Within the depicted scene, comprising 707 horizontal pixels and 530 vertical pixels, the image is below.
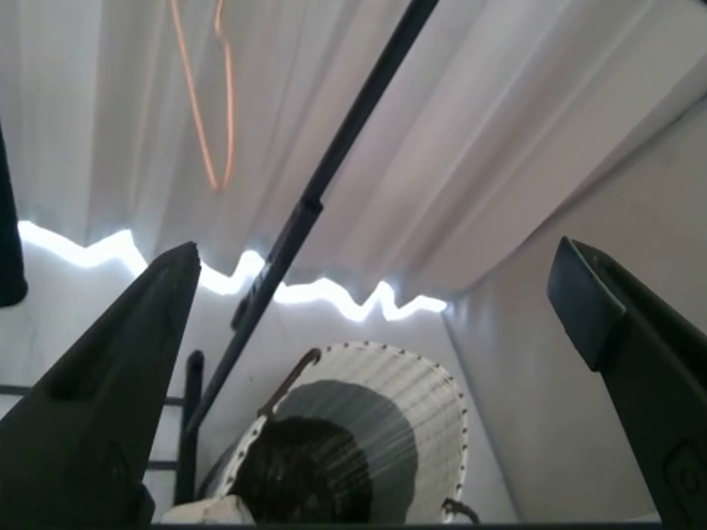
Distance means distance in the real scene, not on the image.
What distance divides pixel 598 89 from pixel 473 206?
15.27 inches

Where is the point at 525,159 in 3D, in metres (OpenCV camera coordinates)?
(0.415, -0.256, 1.163)

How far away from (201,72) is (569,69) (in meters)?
0.734

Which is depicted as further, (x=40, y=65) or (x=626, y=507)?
(x=626, y=507)

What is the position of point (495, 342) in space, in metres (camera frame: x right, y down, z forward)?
(0.426, 0.233, 1.445)

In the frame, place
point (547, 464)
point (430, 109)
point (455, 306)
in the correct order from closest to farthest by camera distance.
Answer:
point (430, 109) < point (547, 464) < point (455, 306)

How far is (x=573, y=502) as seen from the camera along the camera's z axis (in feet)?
3.763

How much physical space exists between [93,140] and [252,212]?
0.361 m

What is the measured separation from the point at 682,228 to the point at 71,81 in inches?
52.37

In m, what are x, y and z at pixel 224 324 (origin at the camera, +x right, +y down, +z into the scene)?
(-0.328, 0.151, 1.189)

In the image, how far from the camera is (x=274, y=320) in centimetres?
127.2

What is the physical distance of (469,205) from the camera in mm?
1256

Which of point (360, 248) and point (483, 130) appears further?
point (360, 248)

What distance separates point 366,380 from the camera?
89.0 centimetres

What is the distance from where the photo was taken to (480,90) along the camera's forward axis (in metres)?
0.982

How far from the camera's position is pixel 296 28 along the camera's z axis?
2.670 feet

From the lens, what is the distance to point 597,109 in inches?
42.62

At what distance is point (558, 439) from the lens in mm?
1215

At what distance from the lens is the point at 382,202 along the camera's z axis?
3.878ft

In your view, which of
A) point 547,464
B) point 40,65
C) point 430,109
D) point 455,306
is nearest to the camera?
point 40,65

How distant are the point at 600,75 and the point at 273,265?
0.844m

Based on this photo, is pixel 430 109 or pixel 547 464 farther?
pixel 547 464

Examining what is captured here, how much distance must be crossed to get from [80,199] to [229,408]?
0.571 meters
